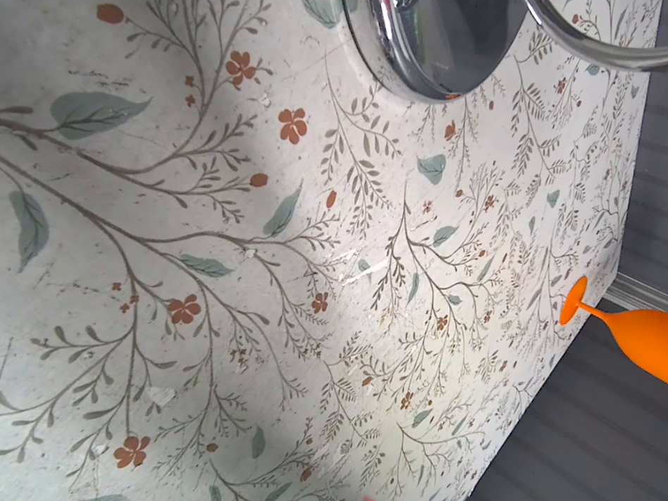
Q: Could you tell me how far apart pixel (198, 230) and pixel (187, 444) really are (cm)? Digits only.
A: 11.7
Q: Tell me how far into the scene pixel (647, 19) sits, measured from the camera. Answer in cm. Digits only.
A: 47.0
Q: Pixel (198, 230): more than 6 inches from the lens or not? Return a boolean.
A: true
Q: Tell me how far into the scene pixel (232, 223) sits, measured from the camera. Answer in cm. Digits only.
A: 23.2
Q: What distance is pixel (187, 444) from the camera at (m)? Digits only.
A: 0.263
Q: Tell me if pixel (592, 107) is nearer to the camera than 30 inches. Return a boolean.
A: true
